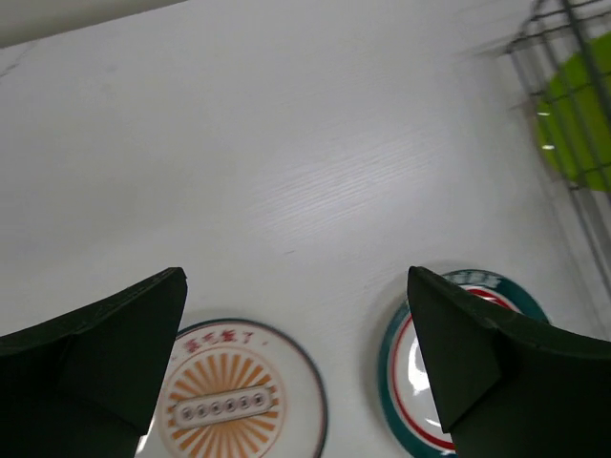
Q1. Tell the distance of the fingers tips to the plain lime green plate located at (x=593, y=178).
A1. 378 mm

